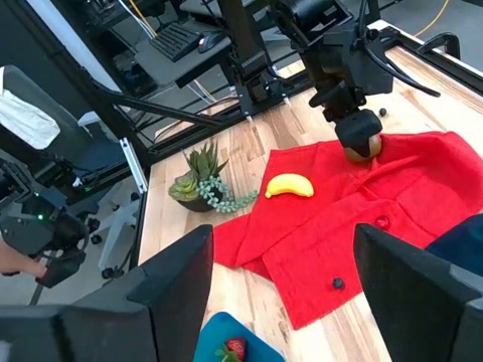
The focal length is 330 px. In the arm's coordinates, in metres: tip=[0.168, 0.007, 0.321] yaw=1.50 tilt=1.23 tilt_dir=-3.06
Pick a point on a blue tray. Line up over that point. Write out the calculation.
Blue tray: pixel (222, 328)
Going straight down, the gripper lands: below the image
Offset right in the image ≈ -0.192 m
Offset up in the image ≈ 0.121 m
Image right, in the arm's axes = (cos(yaw), sin(yaw)) = (cos(1.50), sin(1.50)) = (0.071, 0.997)
Image up, in the arm's axes = (-sin(yaw), cos(yaw)) = (-0.997, 0.071)
Move = offset right × image right + offset up × image up = -0.192 × (0.071, 0.997) + 0.121 × (-0.997, 0.071) = (-0.134, -0.183) m
Target = tip + move = (0.168, 0.007) + (-0.134, -0.183) = (0.034, -0.176) m
Distance to move = √((-0.134)² + (-0.183)²) = 0.227 m
Lined up to begin with (within 0.02 m)? 0.227 ≥ 0.02, so no
